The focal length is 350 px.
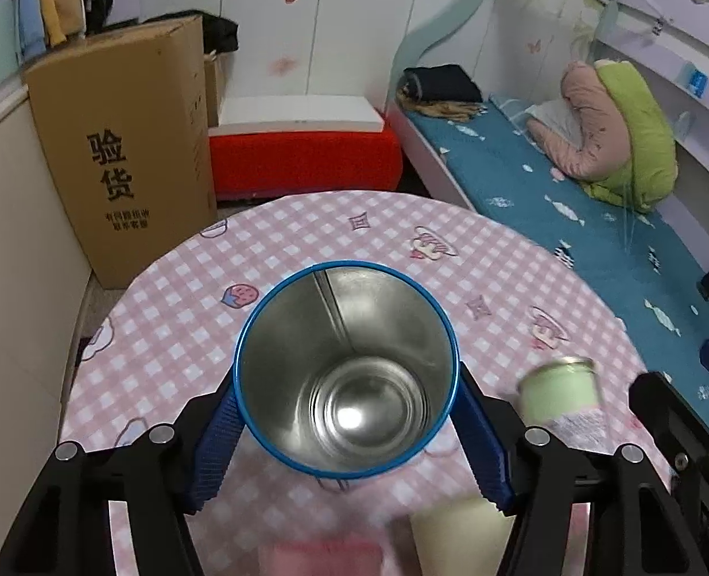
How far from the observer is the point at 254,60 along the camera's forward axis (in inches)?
47.36

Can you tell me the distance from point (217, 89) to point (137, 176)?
0.456 meters

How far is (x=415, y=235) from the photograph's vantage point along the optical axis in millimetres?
378

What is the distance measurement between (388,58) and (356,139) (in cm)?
50.0

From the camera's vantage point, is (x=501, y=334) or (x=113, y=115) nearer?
(x=501, y=334)

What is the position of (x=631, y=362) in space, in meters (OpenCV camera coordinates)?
(0.314, 0.087, 0.301)

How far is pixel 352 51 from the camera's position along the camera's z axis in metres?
1.269

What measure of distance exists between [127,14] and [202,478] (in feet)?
5.095

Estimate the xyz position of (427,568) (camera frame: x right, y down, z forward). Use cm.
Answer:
(4.0, 15.5, 14.6)

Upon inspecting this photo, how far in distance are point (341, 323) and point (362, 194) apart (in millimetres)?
313

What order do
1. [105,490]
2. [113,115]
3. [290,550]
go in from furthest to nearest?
[113,115] > [290,550] > [105,490]

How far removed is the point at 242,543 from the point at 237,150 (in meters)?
1.206

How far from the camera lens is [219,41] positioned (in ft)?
3.102

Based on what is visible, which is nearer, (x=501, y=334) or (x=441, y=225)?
(x=501, y=334)

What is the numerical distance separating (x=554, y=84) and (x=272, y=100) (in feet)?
5.033

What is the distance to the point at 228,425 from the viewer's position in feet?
0.291

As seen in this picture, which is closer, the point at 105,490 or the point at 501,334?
the point at 105,490

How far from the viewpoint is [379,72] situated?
1373 mm

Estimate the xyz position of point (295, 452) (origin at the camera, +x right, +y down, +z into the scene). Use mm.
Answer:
(-18, 50, 98)

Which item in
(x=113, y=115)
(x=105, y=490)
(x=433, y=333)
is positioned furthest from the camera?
(x=113, y=115)

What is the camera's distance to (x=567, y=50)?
4.364 ft

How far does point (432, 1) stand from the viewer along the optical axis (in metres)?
1.118

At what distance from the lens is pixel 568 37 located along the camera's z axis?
4.142 ft
